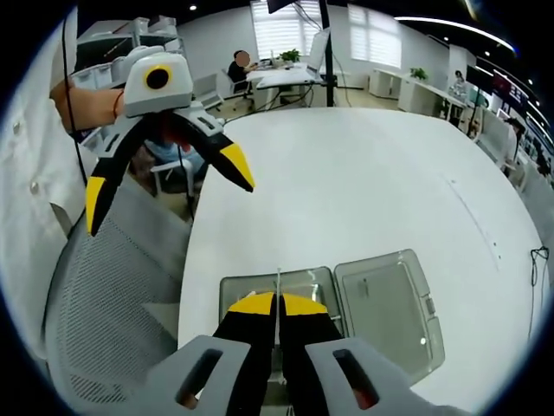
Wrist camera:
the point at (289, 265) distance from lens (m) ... 0.231
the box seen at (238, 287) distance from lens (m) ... 0.179
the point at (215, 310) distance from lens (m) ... 0.197
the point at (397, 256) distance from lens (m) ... 0.185
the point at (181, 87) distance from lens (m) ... 0.135
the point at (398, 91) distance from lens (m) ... 3.054
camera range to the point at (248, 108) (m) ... 2.935
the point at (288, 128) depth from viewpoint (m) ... 0.501
